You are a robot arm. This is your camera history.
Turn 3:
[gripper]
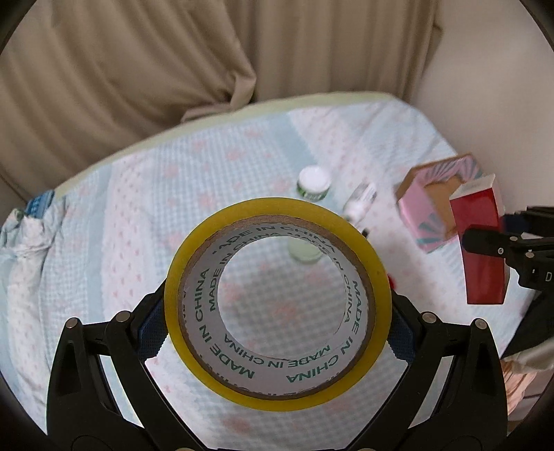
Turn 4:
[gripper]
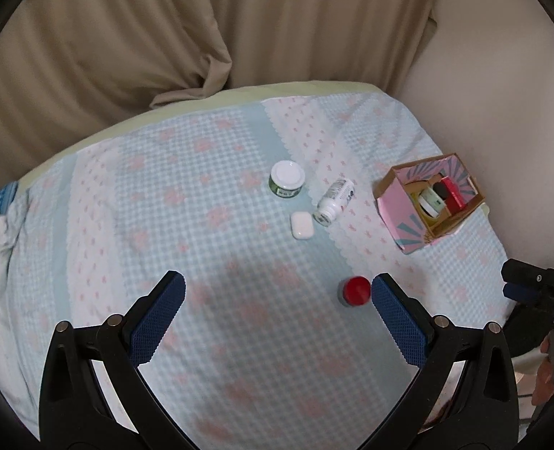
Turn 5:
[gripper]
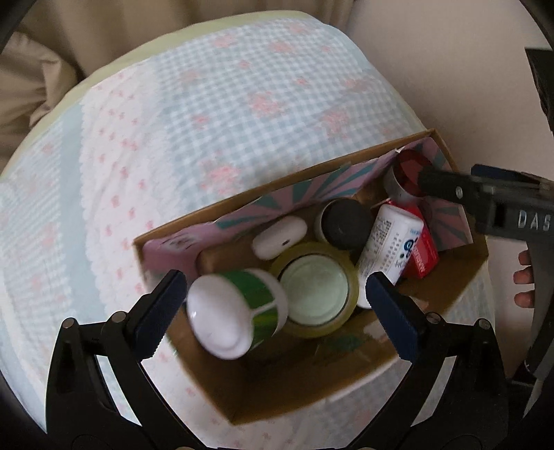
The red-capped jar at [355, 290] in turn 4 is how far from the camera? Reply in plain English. 14.8 inches or so.
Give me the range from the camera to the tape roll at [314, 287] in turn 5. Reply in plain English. It's 7.6 inches away.
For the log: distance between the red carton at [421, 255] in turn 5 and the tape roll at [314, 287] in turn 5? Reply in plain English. I'd say 5.3 inches.
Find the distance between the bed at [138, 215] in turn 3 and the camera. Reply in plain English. About 18.2 inches from the camera.
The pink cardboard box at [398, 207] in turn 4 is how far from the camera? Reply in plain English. Around 16.7 inches.
